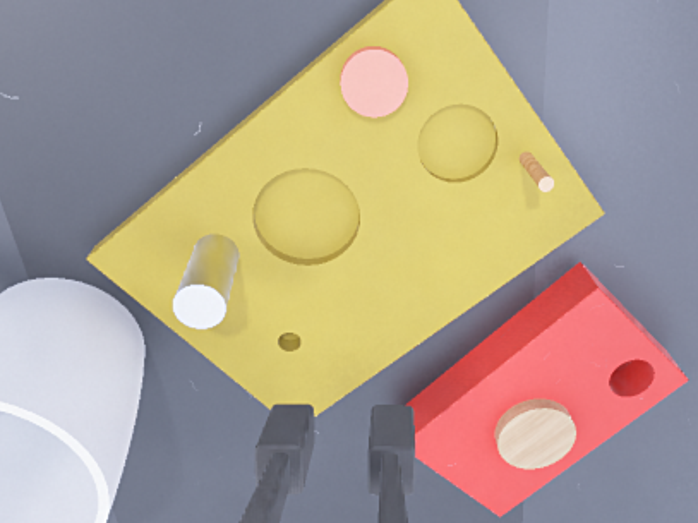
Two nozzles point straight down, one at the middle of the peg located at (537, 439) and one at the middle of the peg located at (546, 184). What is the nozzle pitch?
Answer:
138 millimetres
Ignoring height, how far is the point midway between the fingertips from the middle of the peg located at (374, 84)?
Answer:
40 millimetres
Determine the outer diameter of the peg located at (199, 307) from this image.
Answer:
19 millimetres
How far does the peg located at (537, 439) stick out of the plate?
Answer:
7 millimetres
